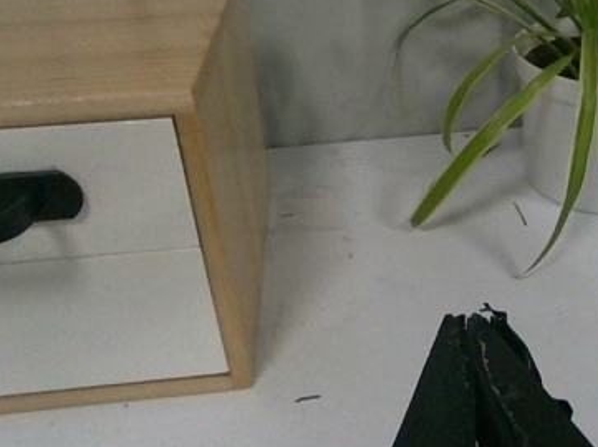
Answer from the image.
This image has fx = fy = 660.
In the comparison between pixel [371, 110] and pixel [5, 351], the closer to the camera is pixel [5, 351].
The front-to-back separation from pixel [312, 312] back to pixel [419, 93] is 17.7 centimetres.
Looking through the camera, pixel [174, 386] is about 44.1 centimetres away.
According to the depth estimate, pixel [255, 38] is 64.4 centimetres from the camera.
